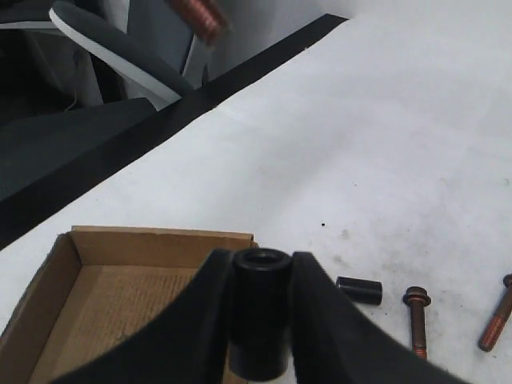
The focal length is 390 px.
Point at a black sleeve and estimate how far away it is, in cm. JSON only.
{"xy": [260, 321], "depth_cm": 10.6}
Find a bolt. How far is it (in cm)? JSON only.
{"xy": [416, 316], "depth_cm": 28.6}
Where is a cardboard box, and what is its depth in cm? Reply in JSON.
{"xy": [121, 249], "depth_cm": 31.7}
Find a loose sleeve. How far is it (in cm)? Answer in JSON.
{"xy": [359, 289], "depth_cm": 30.1}
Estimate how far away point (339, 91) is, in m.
0.532
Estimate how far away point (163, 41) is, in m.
0.702
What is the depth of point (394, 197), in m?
0.385
